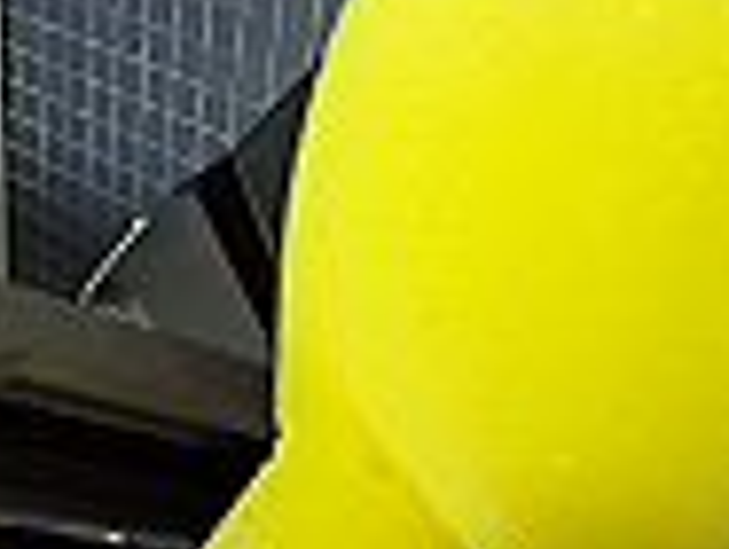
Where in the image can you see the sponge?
[662, 223]

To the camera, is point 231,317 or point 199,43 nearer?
point 231,317

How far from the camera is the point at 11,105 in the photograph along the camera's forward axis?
112.3cm

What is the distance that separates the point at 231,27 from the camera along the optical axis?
82.5 centimetres

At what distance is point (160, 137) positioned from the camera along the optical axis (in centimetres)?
95.0

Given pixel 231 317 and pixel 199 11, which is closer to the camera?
pixel 231 317

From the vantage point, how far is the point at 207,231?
1.757 feet

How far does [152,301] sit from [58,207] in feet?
2.08

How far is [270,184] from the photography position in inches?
21.45

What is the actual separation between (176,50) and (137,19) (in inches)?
3.08

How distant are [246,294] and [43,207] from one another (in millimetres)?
770

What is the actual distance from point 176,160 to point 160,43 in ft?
0.50

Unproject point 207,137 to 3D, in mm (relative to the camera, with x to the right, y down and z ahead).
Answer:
(-200, -177, 899)

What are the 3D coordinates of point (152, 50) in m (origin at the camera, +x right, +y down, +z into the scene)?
(-0.273, -0.291, 0.909)

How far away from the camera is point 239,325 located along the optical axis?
535 mm

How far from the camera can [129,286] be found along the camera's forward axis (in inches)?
23.93

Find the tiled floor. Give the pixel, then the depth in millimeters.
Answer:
(176,50), 885 millimeters

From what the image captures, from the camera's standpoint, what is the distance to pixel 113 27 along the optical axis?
93.7 cm
